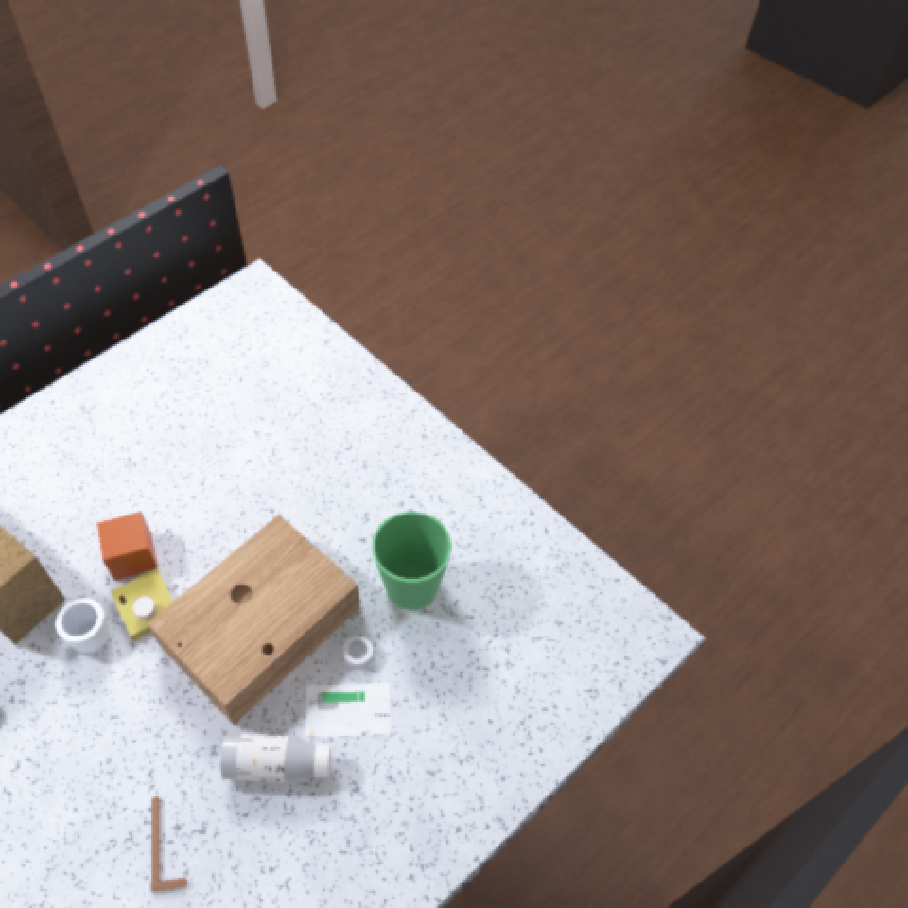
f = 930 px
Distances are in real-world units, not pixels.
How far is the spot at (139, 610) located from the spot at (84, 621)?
~7 centimetres
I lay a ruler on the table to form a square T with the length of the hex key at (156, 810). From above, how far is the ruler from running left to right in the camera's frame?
~13 degrees
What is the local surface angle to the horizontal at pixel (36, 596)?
~90 degrees
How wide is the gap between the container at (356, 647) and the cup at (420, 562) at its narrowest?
~5 centimetres
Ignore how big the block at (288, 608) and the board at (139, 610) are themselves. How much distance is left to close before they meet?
~1 centimetre
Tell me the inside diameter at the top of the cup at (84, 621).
~4 centimetres
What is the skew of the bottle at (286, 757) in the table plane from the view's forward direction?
~88 degrees
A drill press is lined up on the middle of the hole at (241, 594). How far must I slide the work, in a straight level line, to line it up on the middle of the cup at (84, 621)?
~17 centimetres
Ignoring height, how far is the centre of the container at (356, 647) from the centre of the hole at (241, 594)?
~13 centimetres
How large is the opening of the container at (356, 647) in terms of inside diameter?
~2 centimetres
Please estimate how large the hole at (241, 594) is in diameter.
~2 centimetres
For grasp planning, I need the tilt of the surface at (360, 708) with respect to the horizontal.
~0 degrees
